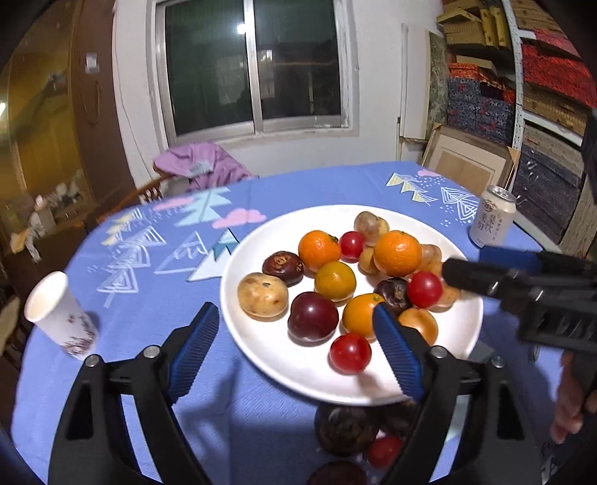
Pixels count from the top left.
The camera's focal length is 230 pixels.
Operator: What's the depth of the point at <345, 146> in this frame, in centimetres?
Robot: roughly 126.6 cm
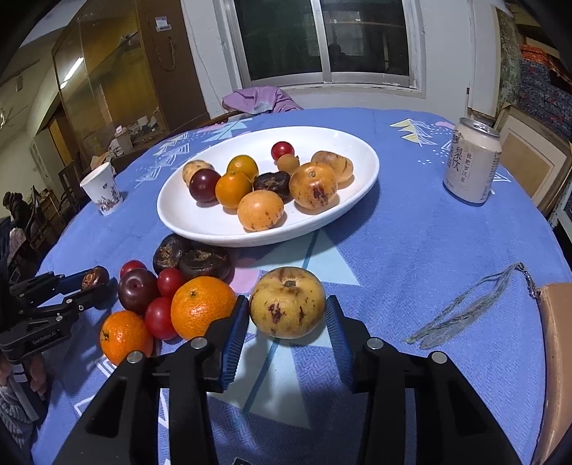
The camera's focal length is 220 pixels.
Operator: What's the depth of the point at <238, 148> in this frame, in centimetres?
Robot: roughly 33.1 cm
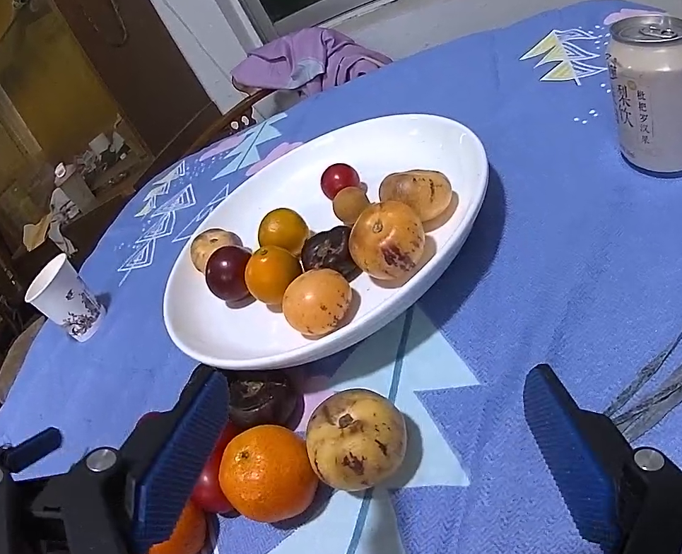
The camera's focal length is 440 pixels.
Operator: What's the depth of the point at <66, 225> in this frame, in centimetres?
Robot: roughly 130.6 cm
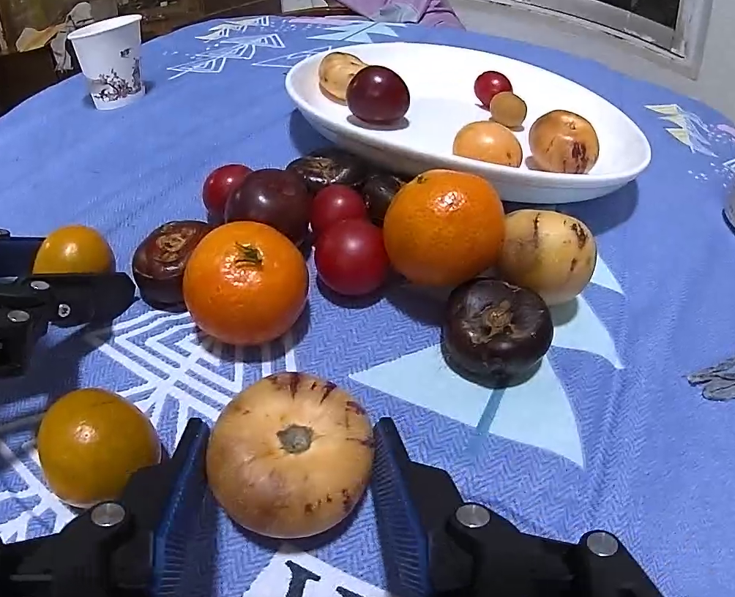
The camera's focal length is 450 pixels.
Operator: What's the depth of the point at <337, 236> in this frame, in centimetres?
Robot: roughly 17.5 cm
